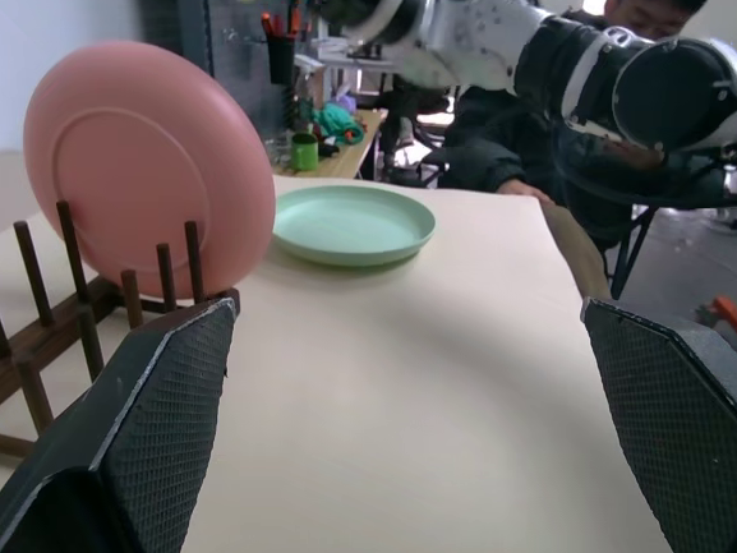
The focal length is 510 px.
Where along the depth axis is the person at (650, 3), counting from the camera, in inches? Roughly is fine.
35 inches
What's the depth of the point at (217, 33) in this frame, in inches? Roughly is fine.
41 inches
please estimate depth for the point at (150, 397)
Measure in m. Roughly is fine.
0.07 metres
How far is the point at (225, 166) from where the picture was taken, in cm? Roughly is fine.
32 centimetres
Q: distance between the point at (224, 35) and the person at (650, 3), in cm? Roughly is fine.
83 centimetres
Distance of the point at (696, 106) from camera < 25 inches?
yes
